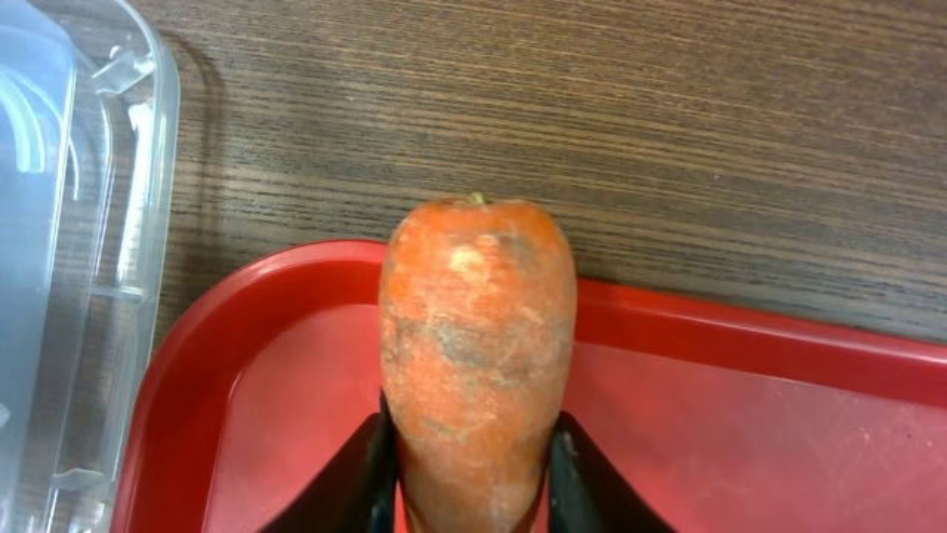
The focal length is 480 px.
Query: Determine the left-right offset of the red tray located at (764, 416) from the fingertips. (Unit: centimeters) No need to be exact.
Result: right by 8 centimeters
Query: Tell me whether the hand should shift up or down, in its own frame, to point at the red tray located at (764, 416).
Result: down
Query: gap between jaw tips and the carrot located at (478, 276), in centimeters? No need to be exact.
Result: 4 centimeters
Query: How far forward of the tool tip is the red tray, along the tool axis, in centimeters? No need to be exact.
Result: 3 centimeters
